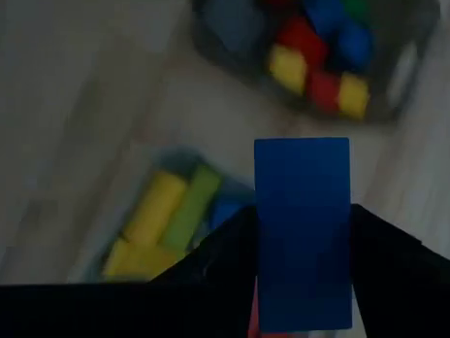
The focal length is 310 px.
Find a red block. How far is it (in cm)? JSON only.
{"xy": [299, 37], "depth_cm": 29.1}
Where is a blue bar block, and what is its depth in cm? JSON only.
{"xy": [301, 164], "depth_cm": 9.6}
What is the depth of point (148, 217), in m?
0.255
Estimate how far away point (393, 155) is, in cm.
36.4
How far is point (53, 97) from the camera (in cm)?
25.3
